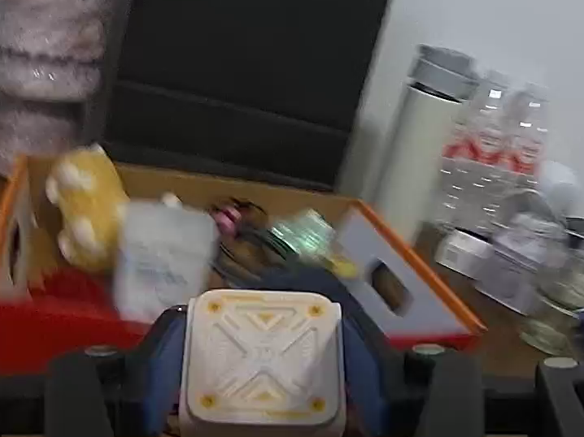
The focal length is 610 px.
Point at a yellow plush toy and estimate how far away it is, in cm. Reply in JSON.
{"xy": [87, 212], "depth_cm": 45.2}
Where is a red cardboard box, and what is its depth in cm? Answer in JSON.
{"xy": [46, 330], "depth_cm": 30.5}
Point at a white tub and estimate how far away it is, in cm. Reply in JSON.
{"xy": [164, 265], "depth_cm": 40.7}
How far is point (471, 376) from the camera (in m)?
0.094
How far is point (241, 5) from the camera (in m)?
0.576
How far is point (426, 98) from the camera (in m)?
0.598
